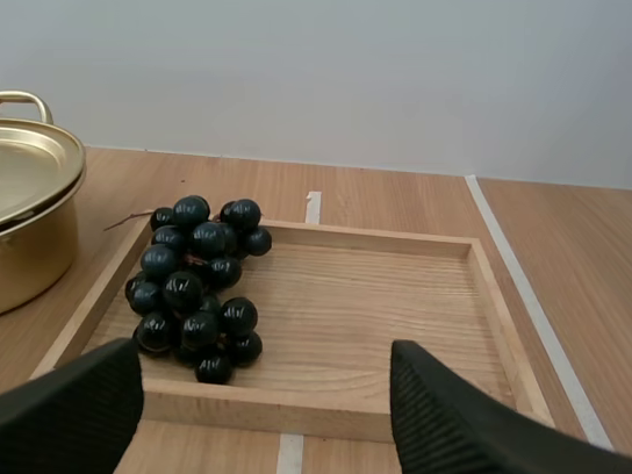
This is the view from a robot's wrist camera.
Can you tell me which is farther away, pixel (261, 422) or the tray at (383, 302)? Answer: the tray at (383, 302)
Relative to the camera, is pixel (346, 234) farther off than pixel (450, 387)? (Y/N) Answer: Y
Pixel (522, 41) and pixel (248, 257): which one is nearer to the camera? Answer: pixel (248, 257)
